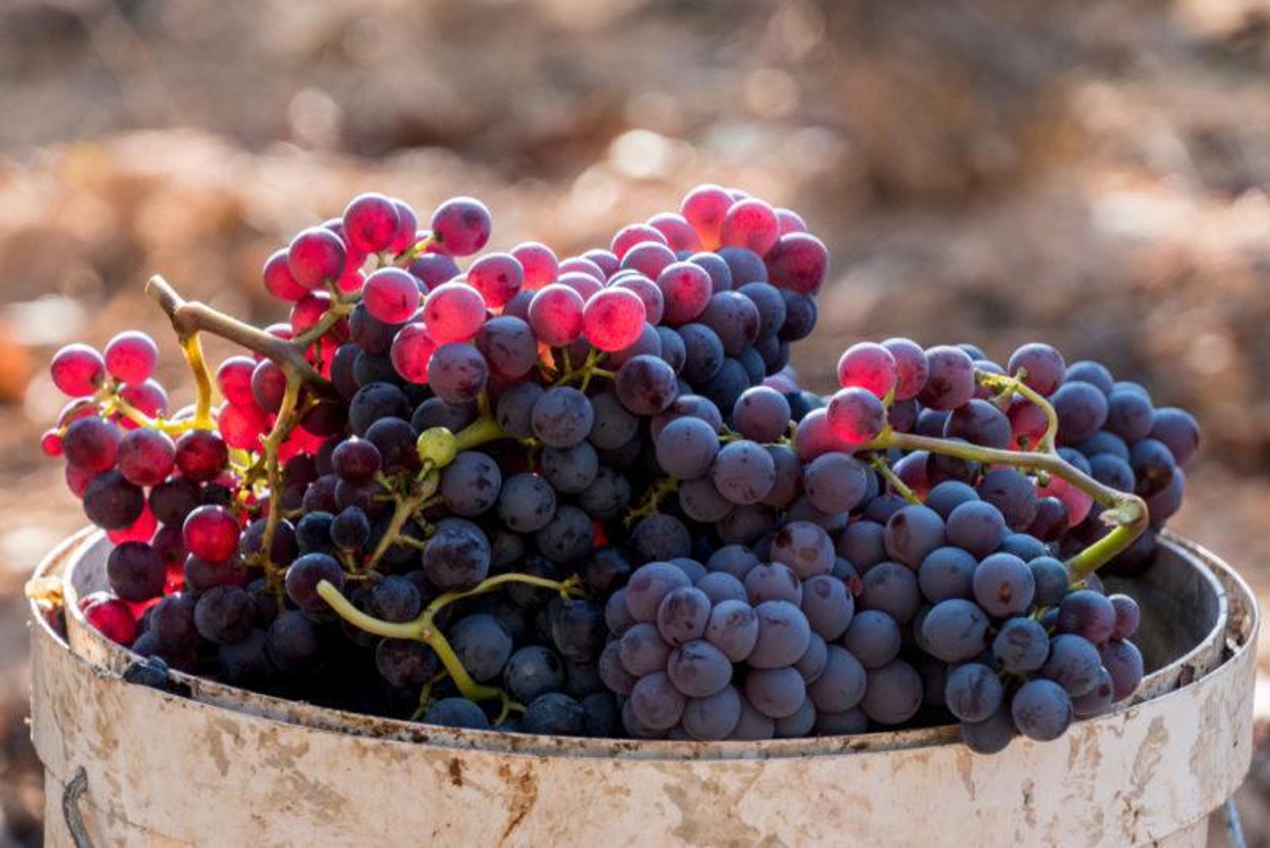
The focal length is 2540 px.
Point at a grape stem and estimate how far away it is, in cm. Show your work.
Location: (1056, 467)
Edges: (888, 429), (1142, 531)
Span in the image = √((1142 - 888)² + (531 - 429)²) = 274 px
Real span ≈ 7.3 cm
Depth = focal length · real span / span in the image = 2540 · 7.3 / 274 = 67.7 cm
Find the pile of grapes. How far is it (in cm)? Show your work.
Location: (615, 496)
Edges: (43, 440), (1154, 535)
Span in the image = √((1154 - 43)² + (535 - 440)²) = 1115 px
Real span ≈ 30.0 cm
Depth = focal length · real span / span in the image = 2540 · 30.0 / 1115 = 68.3 cm
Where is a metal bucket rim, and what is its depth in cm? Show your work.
Location: (610, 747)
Edges: (57, 642), (1248, 642)
Span in the image = 1248 - 57 = 1191 px
Real span ≈ 30.5 cm
Depth = focal length · real span / span in the image = 2540 · 30.5 / 1191 = 65.0 cm
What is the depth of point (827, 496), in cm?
66.7
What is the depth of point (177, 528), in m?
0.733
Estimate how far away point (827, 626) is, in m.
0.658
